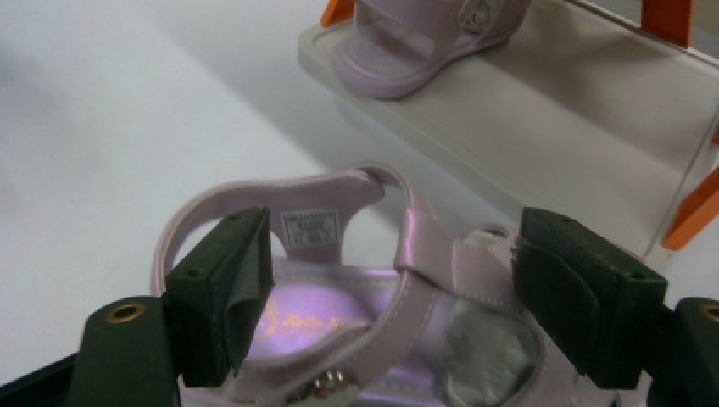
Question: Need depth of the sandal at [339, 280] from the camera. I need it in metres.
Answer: 0.140 m.

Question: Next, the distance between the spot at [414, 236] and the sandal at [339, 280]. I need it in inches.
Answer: 2.3 in.

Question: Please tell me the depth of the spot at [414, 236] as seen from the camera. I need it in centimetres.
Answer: 9.0 cm.

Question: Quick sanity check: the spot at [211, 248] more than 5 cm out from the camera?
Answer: Yes.

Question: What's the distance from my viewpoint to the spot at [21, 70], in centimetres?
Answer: 20.7 cm.

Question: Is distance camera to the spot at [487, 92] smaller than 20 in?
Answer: Yes.

